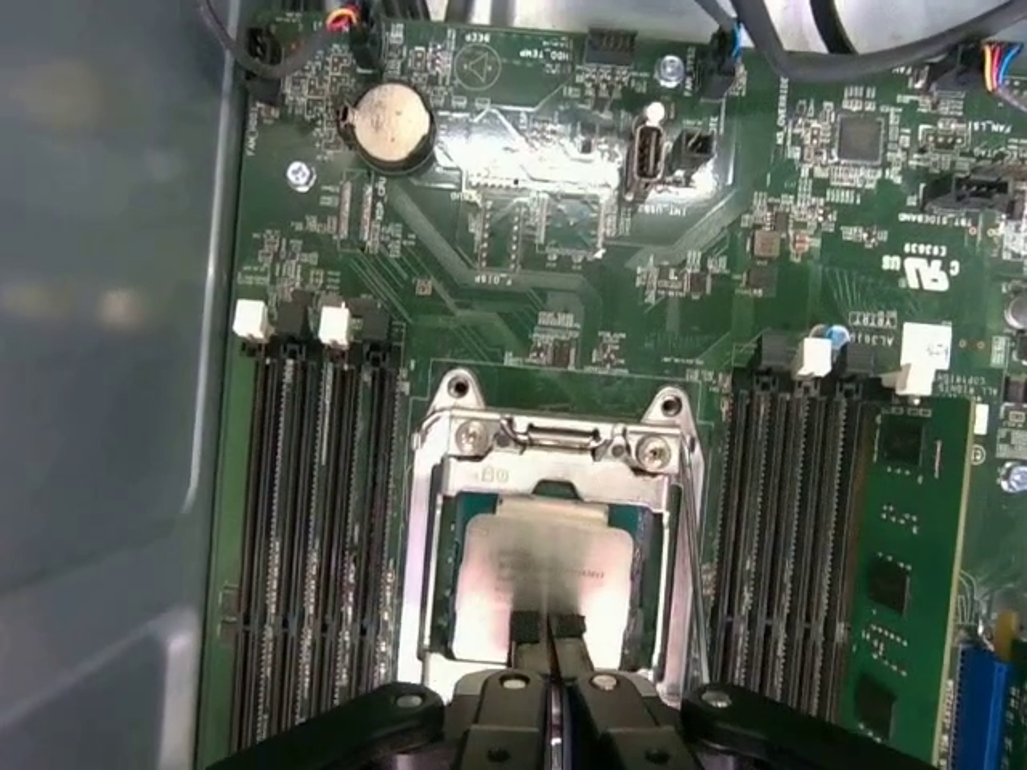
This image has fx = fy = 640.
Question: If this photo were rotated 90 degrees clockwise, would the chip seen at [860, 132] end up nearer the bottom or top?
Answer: Bottom.

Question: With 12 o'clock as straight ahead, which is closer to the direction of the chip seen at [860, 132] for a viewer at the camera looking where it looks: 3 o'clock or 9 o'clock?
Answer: 3 o'clock.

